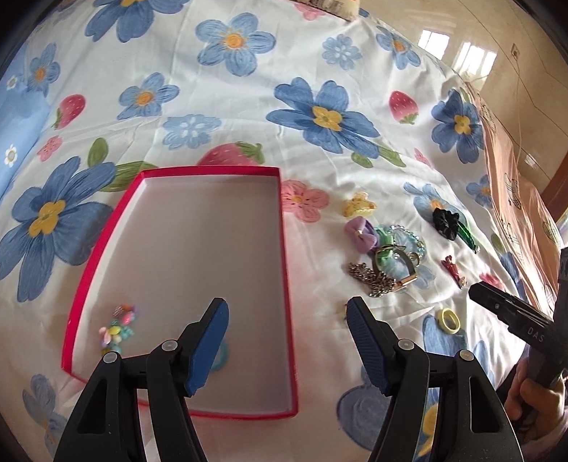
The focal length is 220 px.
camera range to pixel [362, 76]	18.7 in
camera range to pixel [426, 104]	20.7 in
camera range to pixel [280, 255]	9.3 in
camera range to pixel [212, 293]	7.8 in
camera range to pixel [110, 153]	11.9 in
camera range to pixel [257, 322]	7.3 in
